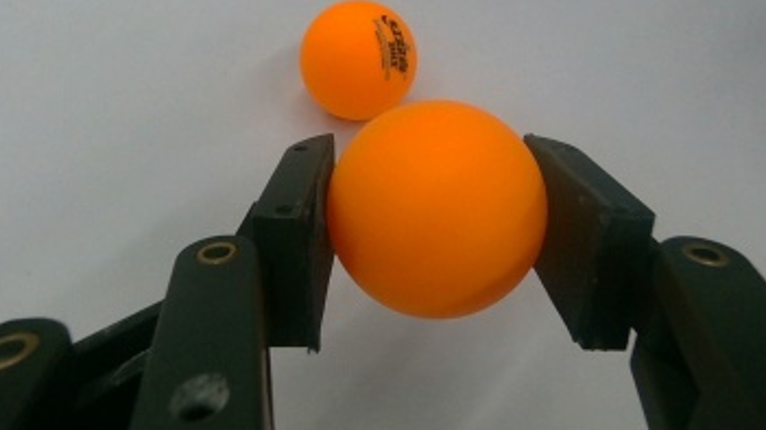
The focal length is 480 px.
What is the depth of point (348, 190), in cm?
8.6
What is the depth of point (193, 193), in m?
0.155
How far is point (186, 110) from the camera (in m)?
0.172
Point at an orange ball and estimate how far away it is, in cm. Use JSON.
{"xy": [435, 212], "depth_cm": 7.9}
